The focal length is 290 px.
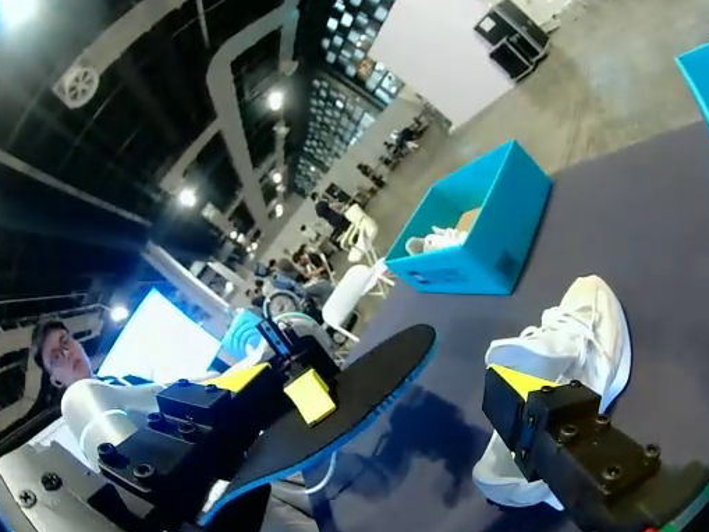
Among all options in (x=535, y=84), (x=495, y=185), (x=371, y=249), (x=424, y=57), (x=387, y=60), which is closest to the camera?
(x=495, y=185)

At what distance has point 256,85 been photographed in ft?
19.34

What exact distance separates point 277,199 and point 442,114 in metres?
4.87

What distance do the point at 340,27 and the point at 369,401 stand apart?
792.2 centimetres

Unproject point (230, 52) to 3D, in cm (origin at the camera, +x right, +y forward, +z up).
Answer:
(-268.2, 447.2, 436.1)

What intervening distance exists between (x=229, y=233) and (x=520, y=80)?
305.95 inches

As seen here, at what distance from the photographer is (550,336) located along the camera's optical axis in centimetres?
21.5

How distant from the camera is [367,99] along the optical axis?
22.583 ft

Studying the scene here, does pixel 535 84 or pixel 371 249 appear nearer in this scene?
pixel 371 249

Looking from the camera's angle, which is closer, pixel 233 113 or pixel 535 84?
pixel 535 84

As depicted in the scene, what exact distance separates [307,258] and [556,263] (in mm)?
4835

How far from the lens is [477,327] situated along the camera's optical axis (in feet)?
1.67

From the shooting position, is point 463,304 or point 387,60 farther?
point 387,60

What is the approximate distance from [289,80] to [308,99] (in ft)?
2.94

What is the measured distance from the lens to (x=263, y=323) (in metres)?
0.25

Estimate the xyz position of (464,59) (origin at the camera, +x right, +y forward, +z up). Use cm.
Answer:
(205.4, 439.1, 406.5)

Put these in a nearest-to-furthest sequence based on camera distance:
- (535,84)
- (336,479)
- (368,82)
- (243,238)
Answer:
(336,479)
(535,84)
(368,82)
(243,238)

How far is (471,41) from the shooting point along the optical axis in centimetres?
402.8

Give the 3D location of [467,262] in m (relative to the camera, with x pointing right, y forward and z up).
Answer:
(0.195, 0.481, 0.006)

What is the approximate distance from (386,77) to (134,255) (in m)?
7.50

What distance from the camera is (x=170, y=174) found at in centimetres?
553.3

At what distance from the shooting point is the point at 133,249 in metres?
5.51

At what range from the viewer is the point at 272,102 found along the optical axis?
263.55 inches
